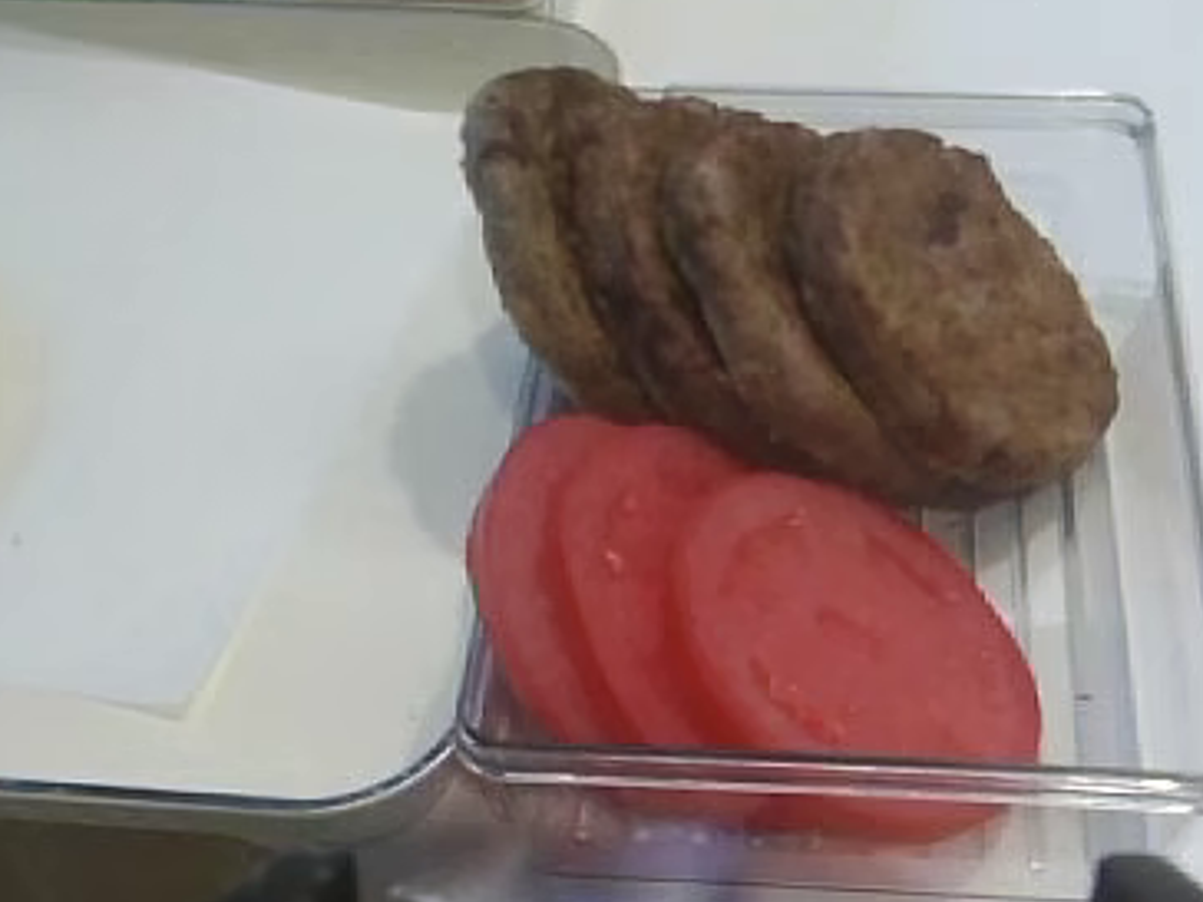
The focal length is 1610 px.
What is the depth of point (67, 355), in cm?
39.0
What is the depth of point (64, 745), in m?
0.32
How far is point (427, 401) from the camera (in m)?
0.38
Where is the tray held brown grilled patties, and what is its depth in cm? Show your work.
Location: (775, 279)
Opposite edges: (719, 132), (861, 491)
Apparent span = √((861 − 719)² + (491 − 132)²) = 386 px
Actual span ≈ 7.9 cm
Distance from the camera = focal length × actual span ÷ apparent span = 1610 × 7.9 ÷ 386 = 33.0 cm
